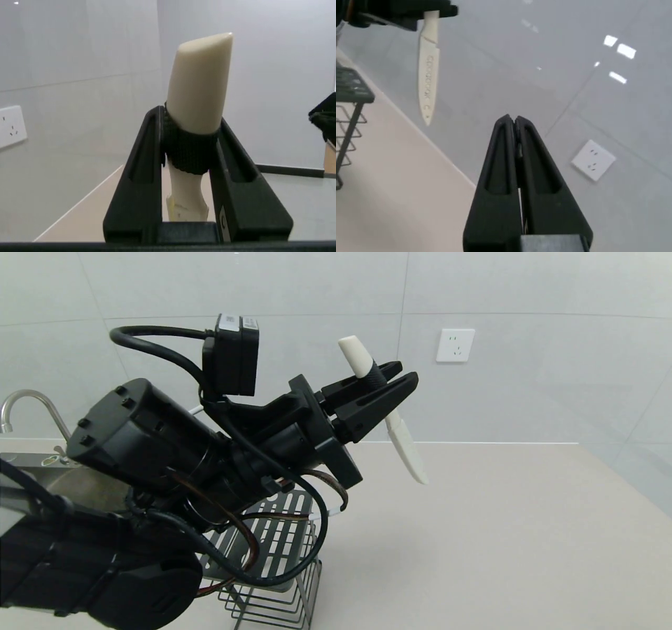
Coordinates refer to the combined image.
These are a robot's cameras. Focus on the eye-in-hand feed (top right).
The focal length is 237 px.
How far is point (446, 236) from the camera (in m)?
0.471
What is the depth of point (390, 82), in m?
1.029
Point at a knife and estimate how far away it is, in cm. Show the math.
Position in the image: (428, 65)
Opposite edges: (418, 67), (438, 68)
Size in the image = √((438 − 418)² + (68 − 67)²) = 20 px
Physical size ≈ 2.5 cm
Distance from the camera = focal length × physical size / size in the image = 237 × 2.5 / 20 = 29.6 cm
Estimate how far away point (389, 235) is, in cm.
41.0
